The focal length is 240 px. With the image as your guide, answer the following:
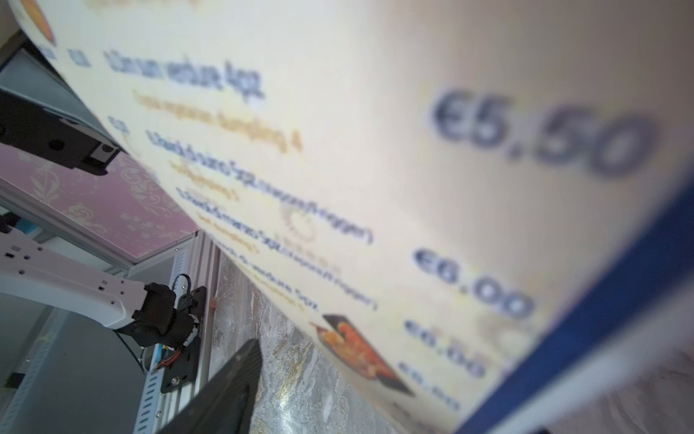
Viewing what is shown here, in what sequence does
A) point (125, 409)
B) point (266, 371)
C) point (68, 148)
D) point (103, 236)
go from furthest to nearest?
point (103, 236) → point (125, 409) → point (266, 371) → point (68, 148)

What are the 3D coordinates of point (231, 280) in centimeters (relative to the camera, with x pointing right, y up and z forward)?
(-28.9, -15.6, 60.6)

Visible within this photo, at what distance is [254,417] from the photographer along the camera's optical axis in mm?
409

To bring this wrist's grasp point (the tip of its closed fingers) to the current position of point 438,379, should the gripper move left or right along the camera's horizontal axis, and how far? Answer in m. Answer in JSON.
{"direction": "right", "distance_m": 0.028}

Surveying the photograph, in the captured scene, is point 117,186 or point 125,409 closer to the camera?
point 125,409

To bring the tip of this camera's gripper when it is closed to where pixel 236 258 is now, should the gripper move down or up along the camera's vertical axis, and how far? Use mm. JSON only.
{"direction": "up", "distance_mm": 35}

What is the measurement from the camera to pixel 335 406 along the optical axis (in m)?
0.39

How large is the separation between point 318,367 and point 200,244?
0.51 meters

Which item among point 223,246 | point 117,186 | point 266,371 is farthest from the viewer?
point 117,186

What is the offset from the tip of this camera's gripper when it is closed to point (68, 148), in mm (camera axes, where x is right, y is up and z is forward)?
(-176, 89, 58)

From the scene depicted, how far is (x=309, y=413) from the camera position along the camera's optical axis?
39.0 cm

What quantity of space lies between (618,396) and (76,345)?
1087 millimetres

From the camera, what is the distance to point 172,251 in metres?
0.74

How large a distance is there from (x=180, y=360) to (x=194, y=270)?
0.23 m

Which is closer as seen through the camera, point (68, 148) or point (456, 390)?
point (456, 390)

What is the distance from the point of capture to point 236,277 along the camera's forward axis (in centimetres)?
60.5

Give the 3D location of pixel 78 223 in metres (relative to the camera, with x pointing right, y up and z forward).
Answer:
(-0.719, -0.027, 0.649)

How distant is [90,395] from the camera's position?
523 mm

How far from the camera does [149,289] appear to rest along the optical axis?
18.40 inches

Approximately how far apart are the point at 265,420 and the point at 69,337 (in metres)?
0.65

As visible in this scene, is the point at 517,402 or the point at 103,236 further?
the point at 103,236

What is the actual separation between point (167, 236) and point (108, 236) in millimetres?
140

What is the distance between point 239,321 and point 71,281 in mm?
273

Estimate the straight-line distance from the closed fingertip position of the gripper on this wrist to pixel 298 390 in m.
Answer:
0.40

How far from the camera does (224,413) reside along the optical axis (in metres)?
0.07

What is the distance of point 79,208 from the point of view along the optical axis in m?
0.63

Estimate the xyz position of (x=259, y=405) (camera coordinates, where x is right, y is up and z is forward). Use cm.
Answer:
(-15.2, -30.8, 41.8)
